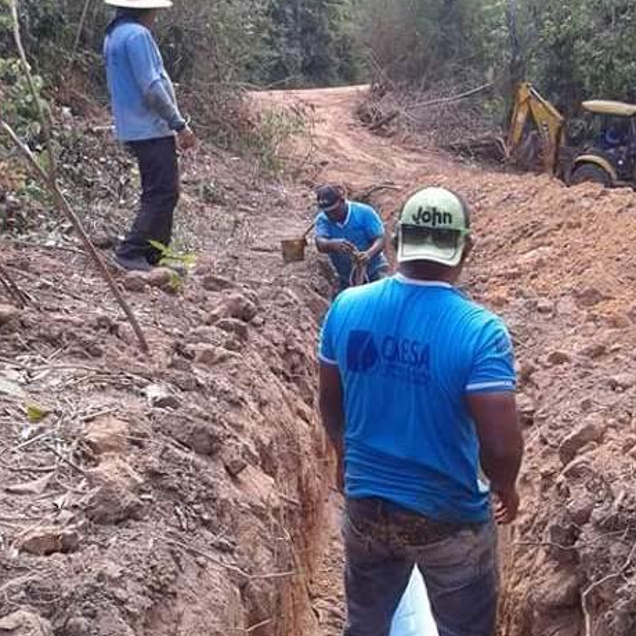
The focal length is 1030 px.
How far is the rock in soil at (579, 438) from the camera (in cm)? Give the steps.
Opposite edges: (558, 454), (605, 421)
True span ≈ 26.7 cm
Span in the image = √((605 − 558)² + (454 − 421)²) = 57 px
Depth = focal length × true span / span in the image = 1030 × 26.7 / 57 = 482.5 cm
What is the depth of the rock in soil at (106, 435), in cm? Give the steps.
Opposite edges: (83, 435), (129, 435)
True span ≈ 19.0 cm
Span in the image = 129 − 83 = 46 px
Depth = focal length × true span / span in the image = 1030 × 19.0 / 46 = 425.4 cm
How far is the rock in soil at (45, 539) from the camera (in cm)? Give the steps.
Opposite edges: (18, 543), (80, 539)
True span ≈ 20.2 cm
Span in the image = √((80 − 18)² + (543 − 539)²) = 62 px
Depth = focal length × true span / span in the image = 1030 × 20.2 / 62 = 335.6 cm
